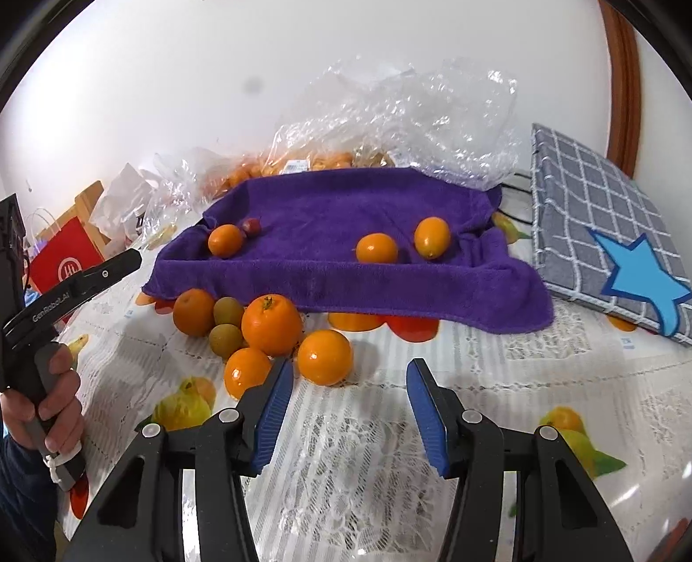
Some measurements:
distance camera to the small red fruit near (251,225) (inches): 11.7
farther item, the purple towel near (335,215) vs point (539,376): purple towel near (335,215)
depth reading for point (194,307) (inches): 7.7
less depth (point (194,207) vs point (413,482)): point (413,482)
deeper object, point (158,236) vs point (201,302): point (158,236)
distance camera to point (243,169) (inches): 18.2
range point (539,376) to the small red fruit near (251,225) (inches): 12.2
